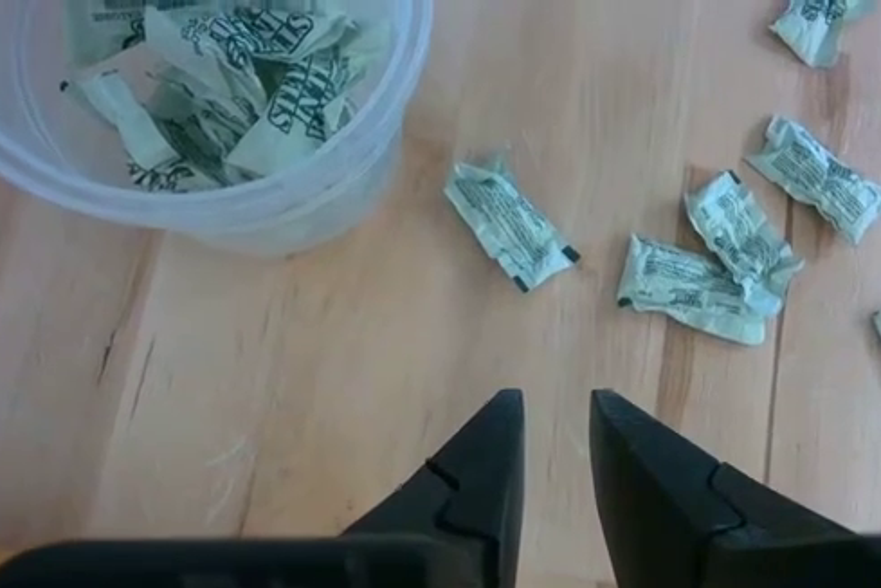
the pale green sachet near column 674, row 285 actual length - 5 cm
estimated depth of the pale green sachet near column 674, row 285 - 21 cm
